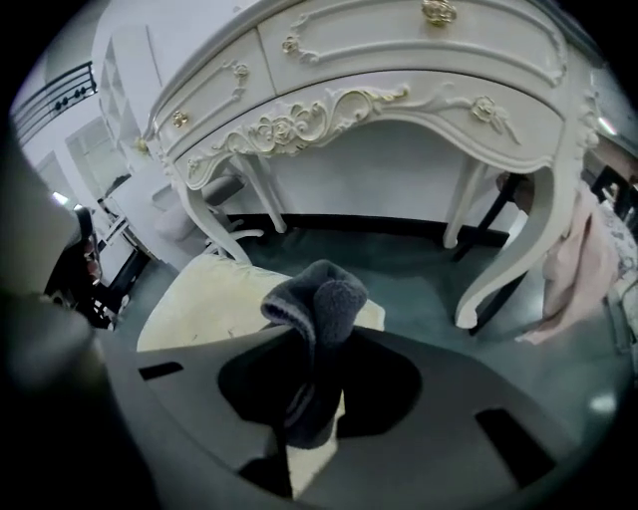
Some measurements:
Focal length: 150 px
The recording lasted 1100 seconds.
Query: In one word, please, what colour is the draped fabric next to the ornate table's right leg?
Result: Pink
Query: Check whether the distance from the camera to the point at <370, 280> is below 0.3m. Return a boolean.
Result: False
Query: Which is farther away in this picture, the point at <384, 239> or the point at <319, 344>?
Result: The point at <384, 239>
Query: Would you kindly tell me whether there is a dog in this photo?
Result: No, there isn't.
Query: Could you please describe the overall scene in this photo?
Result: A gripper is holding a dark grey piece of fabric in front of an ornate white table with carved trim and curved legs. A cream padded surface sits below the table on a dark greenish floor. Pink fabric hangs at the right, and a dark railing is visible at the upper left.
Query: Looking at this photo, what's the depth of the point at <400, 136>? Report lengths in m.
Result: 0.430m
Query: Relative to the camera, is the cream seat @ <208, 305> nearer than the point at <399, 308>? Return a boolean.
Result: True
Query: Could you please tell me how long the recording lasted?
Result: 1100 seconds
